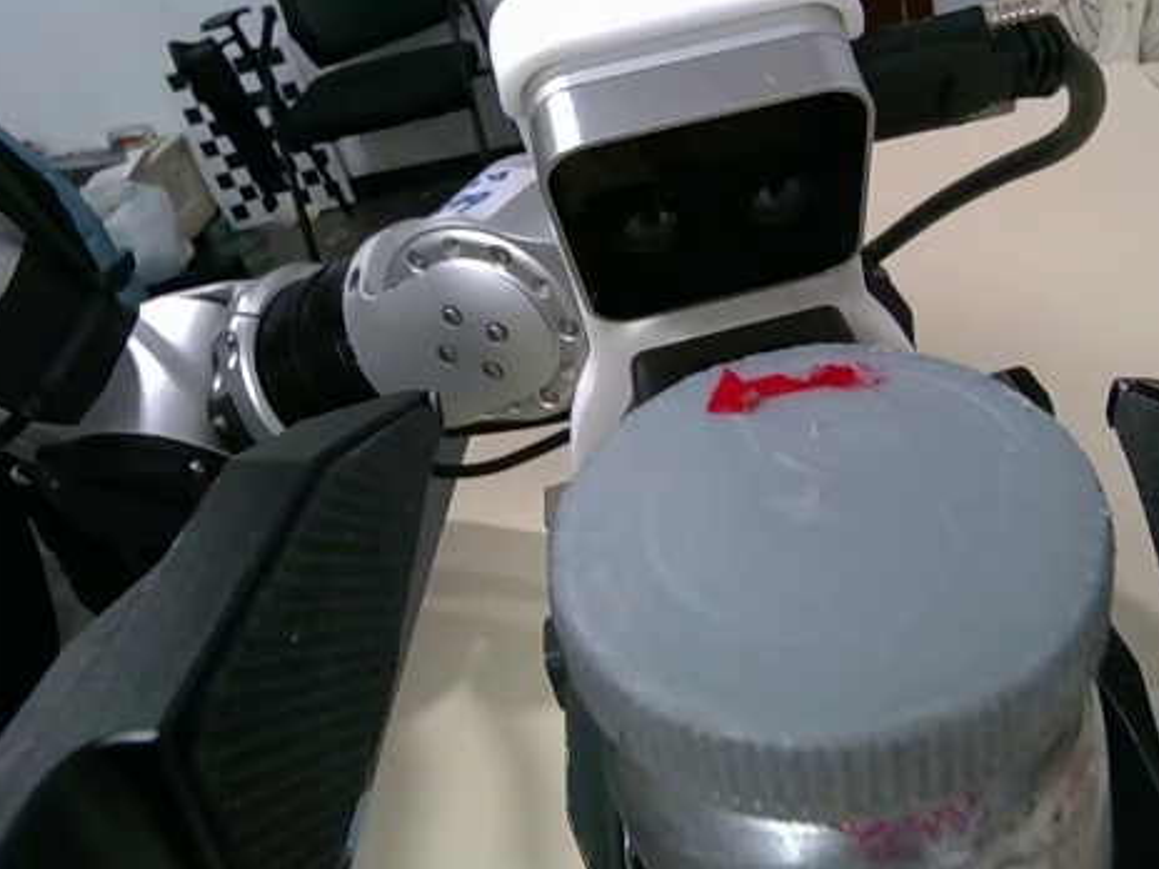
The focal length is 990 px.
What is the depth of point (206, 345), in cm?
27.2
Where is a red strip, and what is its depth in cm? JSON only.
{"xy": [738, 395], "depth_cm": 9.1}
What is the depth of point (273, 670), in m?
0.062
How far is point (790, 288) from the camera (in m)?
0.146
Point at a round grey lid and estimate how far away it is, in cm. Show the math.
Location: (833, 593)
Opposite edges: (550, 583), (1110, 583)
Apparent size = 1110 - 550 = 560 px
Actual size ≈ 4.3 cm
Distance from the camera = focal length * actual size / apparent size = 990 * 4.3 / 560 = 7.6 cm
